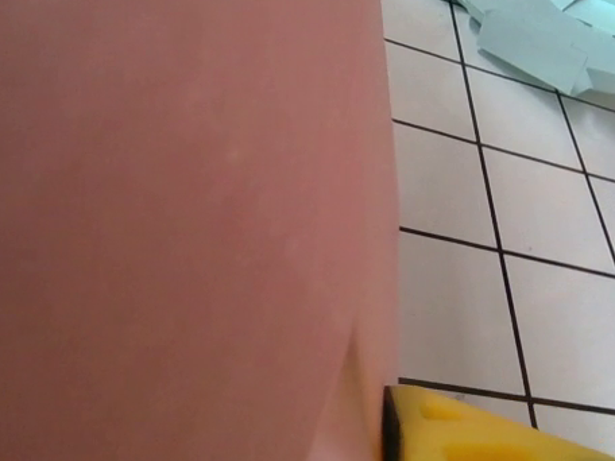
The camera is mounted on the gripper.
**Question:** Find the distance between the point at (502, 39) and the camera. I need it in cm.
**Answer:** approximately 46.0 cm

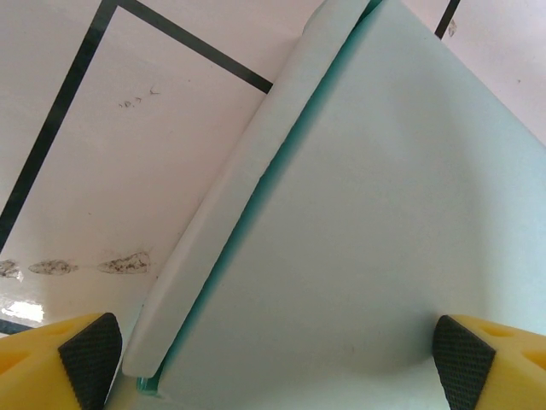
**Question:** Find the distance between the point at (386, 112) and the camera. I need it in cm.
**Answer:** approximately 8.0 cm

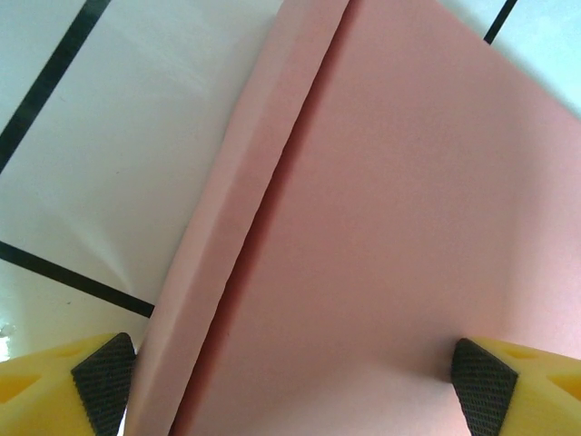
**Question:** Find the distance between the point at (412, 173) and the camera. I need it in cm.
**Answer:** approximately 8.7 cm

